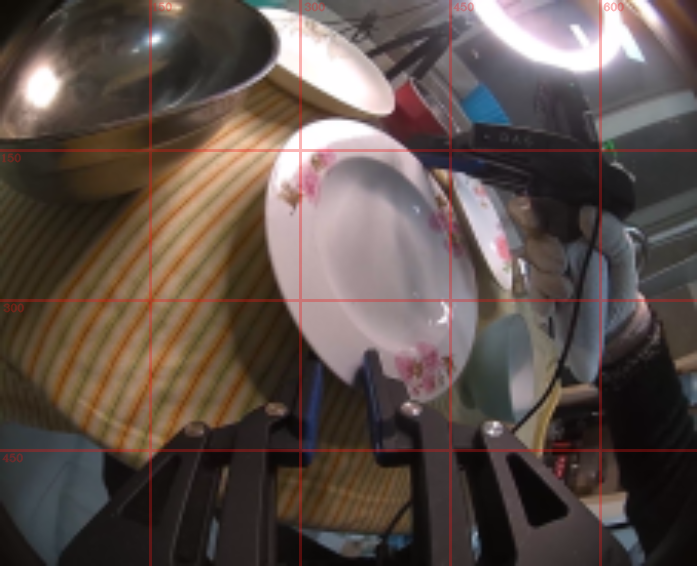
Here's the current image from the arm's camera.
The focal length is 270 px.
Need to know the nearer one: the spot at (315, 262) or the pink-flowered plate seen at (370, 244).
the spot at (315, 262)

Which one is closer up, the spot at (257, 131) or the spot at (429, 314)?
the spot at (257, 131)

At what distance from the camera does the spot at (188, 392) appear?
3.8 inches

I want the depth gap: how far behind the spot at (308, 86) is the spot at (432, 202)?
2.9 inches

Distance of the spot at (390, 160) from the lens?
7.4 inches

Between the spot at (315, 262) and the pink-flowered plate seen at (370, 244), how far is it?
2.4 inches

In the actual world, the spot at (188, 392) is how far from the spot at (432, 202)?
9.1 inches

